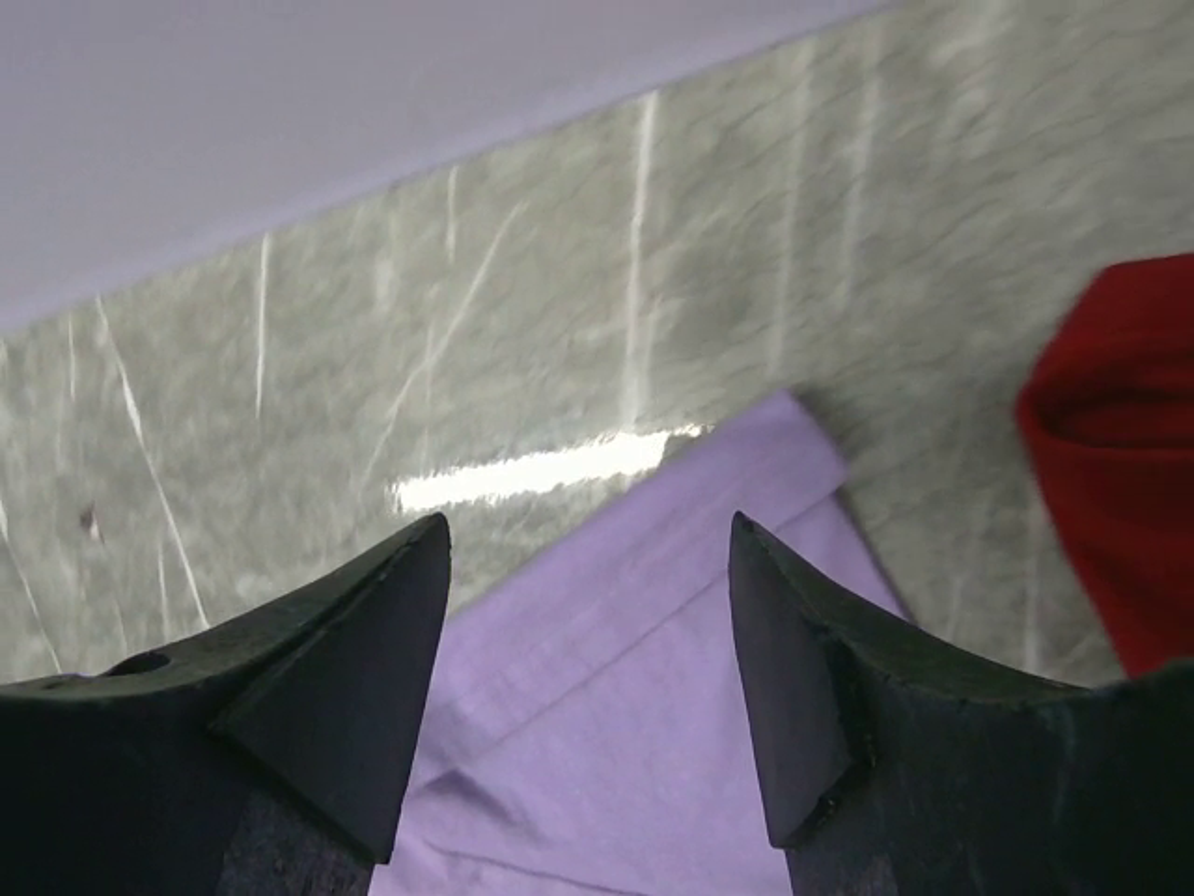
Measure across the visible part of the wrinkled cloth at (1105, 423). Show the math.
Physical size ≈ 8.7 cm
Edge pixels: (1105, 271), (1105, 626)
Apparent size = 626 − 271 = 355 px
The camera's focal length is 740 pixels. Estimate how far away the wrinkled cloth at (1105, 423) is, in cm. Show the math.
Depth = focal length × physical size ÷ apparent size = 740 × 8.7 ÷ 355 = 18.1 cm
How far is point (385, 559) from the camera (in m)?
0.117
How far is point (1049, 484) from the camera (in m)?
0.178
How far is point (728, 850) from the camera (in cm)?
22.9
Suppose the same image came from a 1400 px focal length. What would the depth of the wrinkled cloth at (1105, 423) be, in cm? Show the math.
Depth = focal length × physical size ÷ apparent size = 1400 × 8.7 ÷ 355 = 34.3 cm
